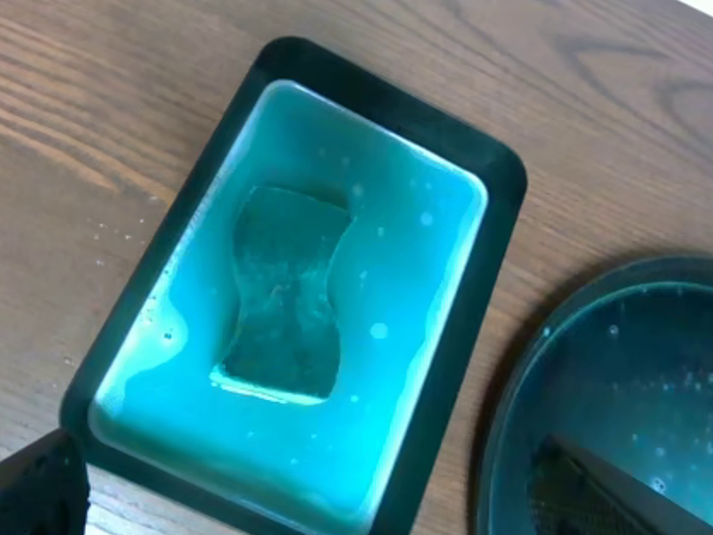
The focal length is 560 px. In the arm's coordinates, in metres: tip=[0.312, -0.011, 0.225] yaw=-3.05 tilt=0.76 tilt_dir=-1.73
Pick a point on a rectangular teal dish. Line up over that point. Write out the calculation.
Rectangular teal dish: at (260, 397)
Where the gripper would land: (212, 431)
Gap right in the image ≈ 0.026 m
Gap up in the image ≈ 0.020 m
Image right, in the arm's axes = (cos(yaw), sin(yaw)) = (cos(-3.05), sin(-3.05)) = (-0.996, -0.091)
Image up, in the arm's axes = (-sin(yaw), cos(yaw)) = (0.091, -0.996)
Move = gap right × image right + gap up × image up = 0.026 × (-0.996, -0.091) + 0.020 × (0.091, -0.996) = (-0.024, -0.022) m
New position = tip + move = (0.312, -0.011) + (-0.024, -0.022) = (0.288, -0.033) m
Length of the move = √((-0.024)² + (-0.022)²) = 0.033 m
Lined up already (within 0.02 m)? 0.033 ≥ 0.02, so no
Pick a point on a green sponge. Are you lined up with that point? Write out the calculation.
Green sponge: at (279, 366)
Where the gripper would land: (212, 431)
Gap right in the image ≈ 0.031 m
Gap up in the image ≈ 0.034 m
Image right, in the arm's axes = (cos(yaw), sin(yaw)) = (cos(-3.05), sin(-3.05)) = (-0.996, -0.091)
Image up, in the arm's axes = (-sin(yaw), cos(yaw)) = (0.091, -0.996)
Move = gap right × image right + gap up × image up = 0.031 × (-0.996, -0.091) + 0.034 × (0.091, -0.996) = (-0.028, -0.037) m
New position = tip + move = (0.312, -0.011) + (-0.028, -0.037) = (0.284, -0.048) m
Length of the move = √((-0.028)² + (-0.037)²) = 0.046 m
Lined up (within 0.02 m)? 0.046 ≥ 0.02, so no
